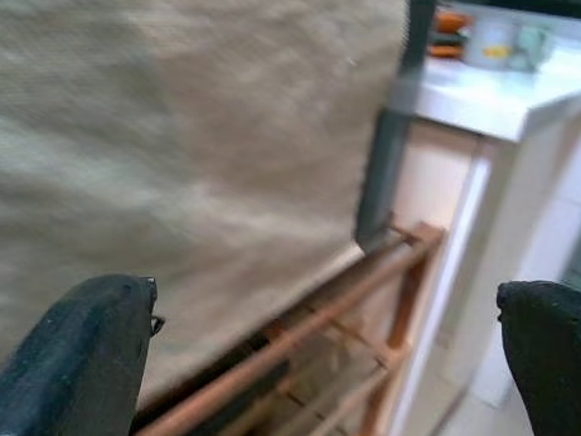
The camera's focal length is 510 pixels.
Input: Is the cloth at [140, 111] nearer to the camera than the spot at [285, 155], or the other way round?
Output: cloth at [140, 111]
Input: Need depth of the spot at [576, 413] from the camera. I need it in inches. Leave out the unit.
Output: 3.0
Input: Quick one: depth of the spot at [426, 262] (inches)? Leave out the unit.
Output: 24.6
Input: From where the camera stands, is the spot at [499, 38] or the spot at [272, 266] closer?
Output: spot at [272, 266]
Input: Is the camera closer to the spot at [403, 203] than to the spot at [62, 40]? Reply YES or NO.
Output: NO.
